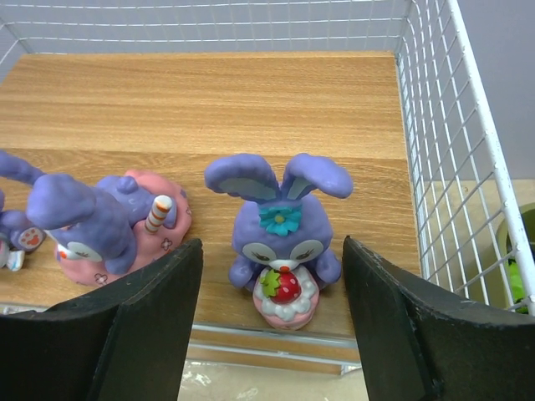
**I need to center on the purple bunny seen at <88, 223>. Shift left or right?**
Left!

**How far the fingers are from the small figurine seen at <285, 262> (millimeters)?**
I estimate 30 mm.

